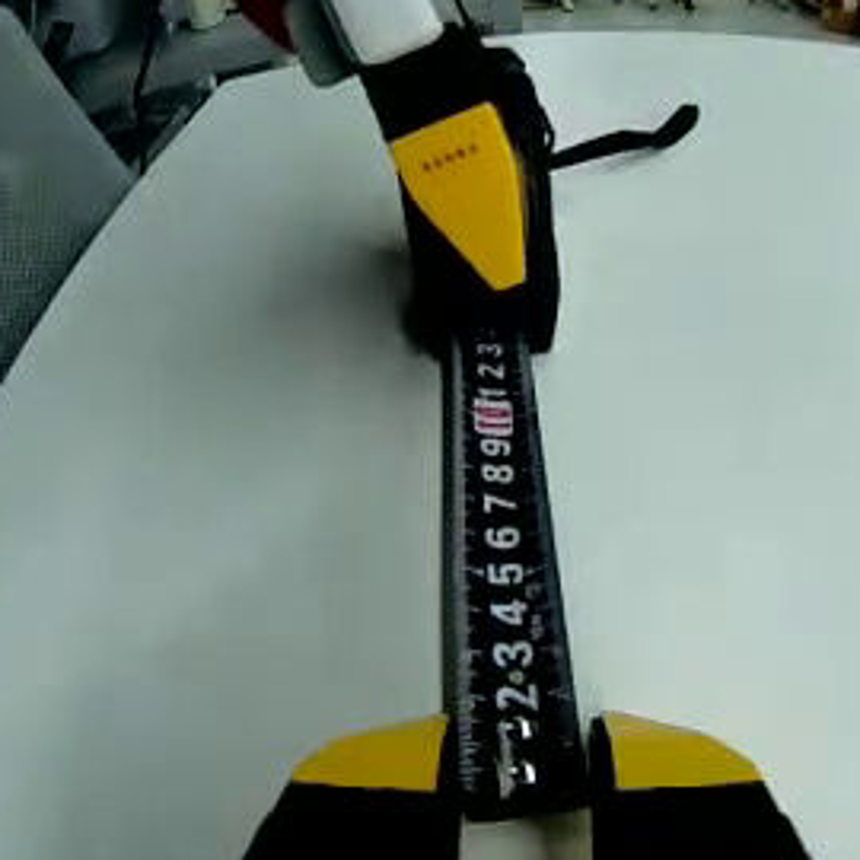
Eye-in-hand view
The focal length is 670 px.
### Hey, how wide's the black tape measure?
A: 23 millimetres
B: 12 millimetres
A: 23 millimetres

### Tell me how far into the scene the black tape measure sits, measured from the camera.
A: 24 millimetres
B: 237 millimetres
C: 111 millimetres
D: 52 millimetres
C: 111 millimetres

